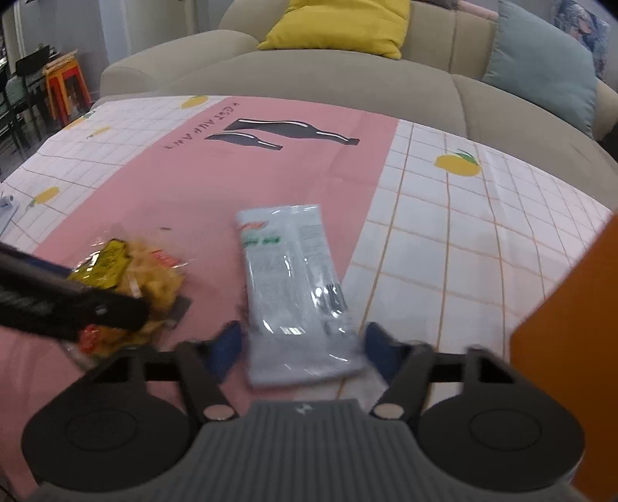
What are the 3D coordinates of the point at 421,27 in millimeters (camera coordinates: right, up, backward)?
(409, 820, -705)

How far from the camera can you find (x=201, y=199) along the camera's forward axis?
0.24 m

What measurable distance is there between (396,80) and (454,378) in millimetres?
614

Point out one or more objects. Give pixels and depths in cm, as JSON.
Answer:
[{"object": "long pale packet", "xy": [297, 285], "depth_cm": 17.5}]

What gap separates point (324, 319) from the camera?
0.16 m

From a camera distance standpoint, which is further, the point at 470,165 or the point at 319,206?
the point at 470,165

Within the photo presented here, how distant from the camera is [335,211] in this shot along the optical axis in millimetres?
231

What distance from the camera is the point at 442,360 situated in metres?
0.08

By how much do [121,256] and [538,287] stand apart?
0.998 ft

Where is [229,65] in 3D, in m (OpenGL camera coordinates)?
(-0.200, 0.516, -0.619)

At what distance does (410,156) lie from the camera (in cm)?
29.9

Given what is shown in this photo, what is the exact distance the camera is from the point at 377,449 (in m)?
0.04

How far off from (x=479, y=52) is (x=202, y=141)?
39.69 inches

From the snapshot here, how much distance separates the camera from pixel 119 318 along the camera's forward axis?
0.11 m

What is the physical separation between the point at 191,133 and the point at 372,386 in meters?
0.36

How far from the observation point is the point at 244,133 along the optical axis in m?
0.33

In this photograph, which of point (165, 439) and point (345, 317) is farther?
point (345, 317)

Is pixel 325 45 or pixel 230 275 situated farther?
pixel 325 45
